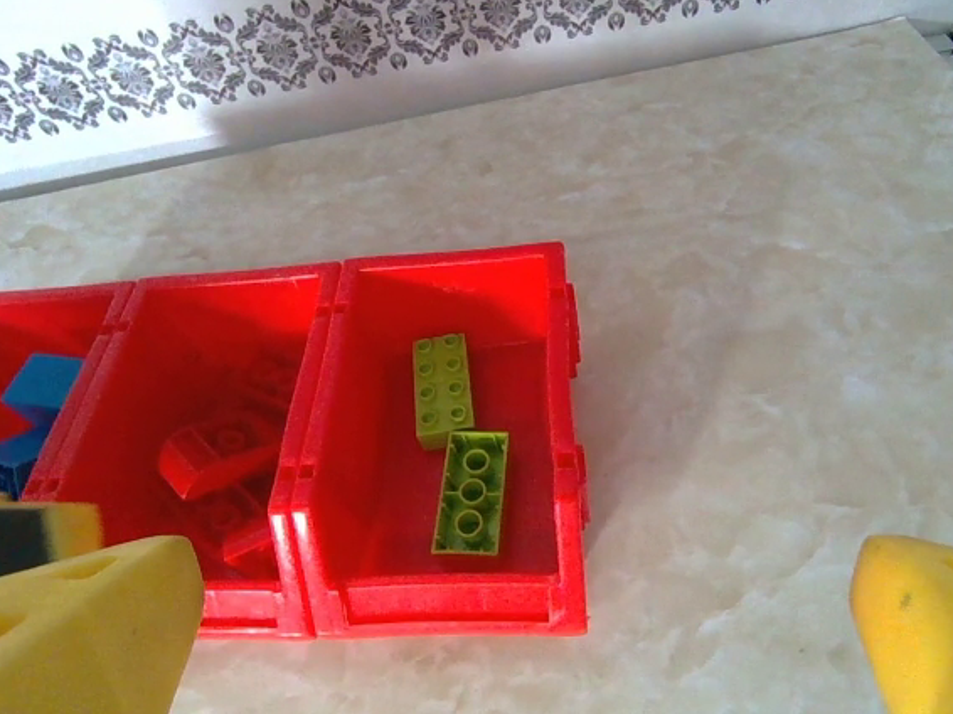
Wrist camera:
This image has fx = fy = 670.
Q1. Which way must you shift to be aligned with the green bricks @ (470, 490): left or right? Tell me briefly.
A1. Easy: left.

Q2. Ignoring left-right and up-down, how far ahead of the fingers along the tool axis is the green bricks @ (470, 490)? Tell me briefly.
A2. Looks like 7.6 inches.

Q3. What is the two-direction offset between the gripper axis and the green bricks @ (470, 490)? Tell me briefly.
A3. Shift 1.0 inches left and 5.9 inches down.

